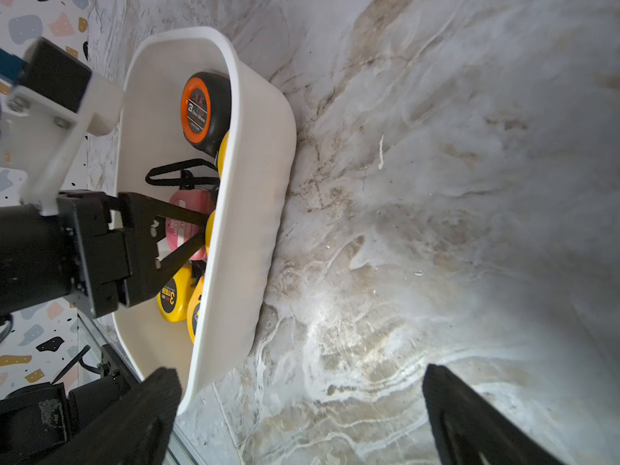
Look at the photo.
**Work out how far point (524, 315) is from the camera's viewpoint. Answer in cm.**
The depth is 11.7 cm.

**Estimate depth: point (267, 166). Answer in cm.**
Maybe 15.6 cm.

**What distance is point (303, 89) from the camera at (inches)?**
7.3 in or so.

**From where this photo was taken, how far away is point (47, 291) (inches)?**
Looks like 5.8 in.

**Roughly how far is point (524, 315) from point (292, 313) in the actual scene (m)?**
Roughly 0.136 m in a straight line.

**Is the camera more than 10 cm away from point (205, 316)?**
Yes.

